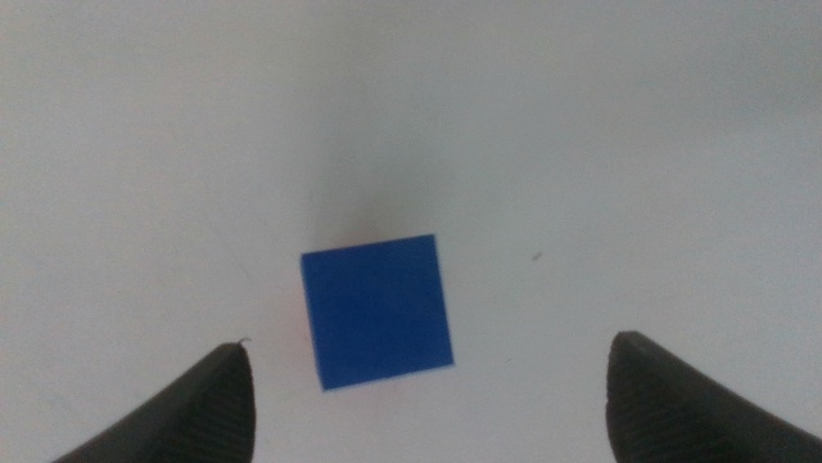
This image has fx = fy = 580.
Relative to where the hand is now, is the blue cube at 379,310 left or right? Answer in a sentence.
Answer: In the photo, the blue cube at 379,310 is found to the left of the gripper.
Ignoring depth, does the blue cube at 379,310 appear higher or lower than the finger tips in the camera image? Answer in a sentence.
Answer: The blue cube at 379,310 is higher in the camera image.
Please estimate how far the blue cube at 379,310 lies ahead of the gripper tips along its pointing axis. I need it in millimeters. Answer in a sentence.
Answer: The forward distance from the fingertips along the gripper's pointing direction to the blue cube at 379,310 is 87 millimeters.
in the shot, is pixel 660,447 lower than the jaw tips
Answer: Yes.
